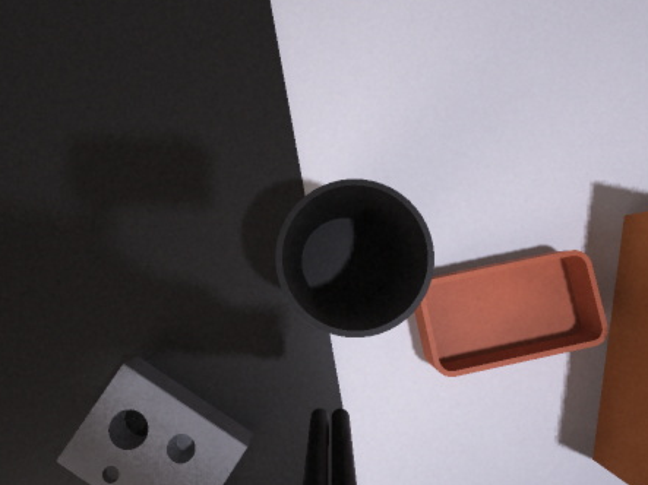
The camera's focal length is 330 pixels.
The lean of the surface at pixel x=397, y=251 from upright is 5 deg.
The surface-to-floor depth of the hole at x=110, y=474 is 0.003 metres.
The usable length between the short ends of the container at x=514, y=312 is 0.092 metres.
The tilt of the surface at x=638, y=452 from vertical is 0 deg.
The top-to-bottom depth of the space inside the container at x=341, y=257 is 0.063 metres.
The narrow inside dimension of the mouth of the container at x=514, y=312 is 0.047 metres.
